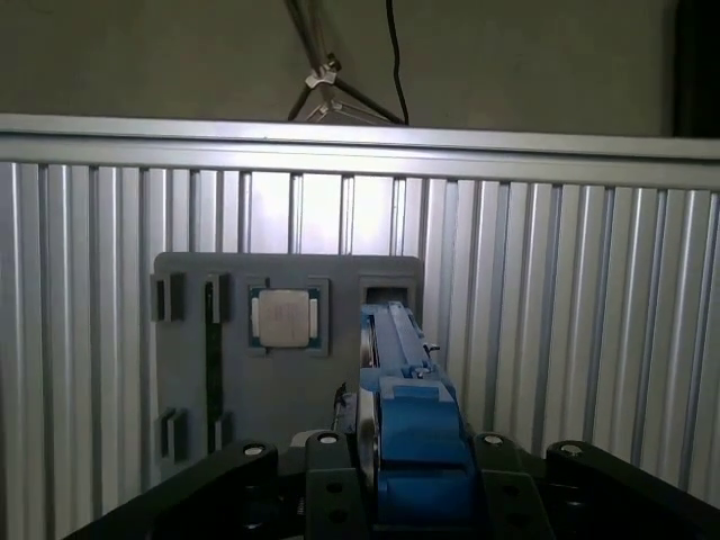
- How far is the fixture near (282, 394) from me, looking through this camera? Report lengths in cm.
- 34.6 centimeters or so.
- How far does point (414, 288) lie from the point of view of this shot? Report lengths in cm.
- Around 33.4 centimeters.
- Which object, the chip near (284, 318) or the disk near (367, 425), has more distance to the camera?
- The chip is the more distant one.
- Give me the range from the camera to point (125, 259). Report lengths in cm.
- The depth is 34.7 centimeters.
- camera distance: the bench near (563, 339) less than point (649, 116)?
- yes
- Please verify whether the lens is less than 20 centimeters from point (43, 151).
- no
